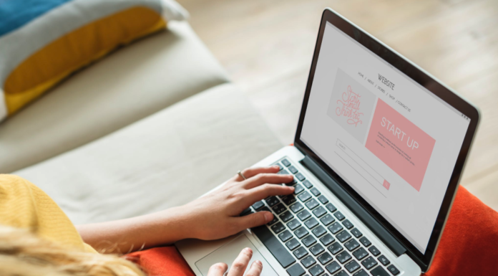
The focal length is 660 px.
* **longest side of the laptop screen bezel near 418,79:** 33 cm
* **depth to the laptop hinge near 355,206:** 94 cm
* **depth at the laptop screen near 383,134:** 86 cm
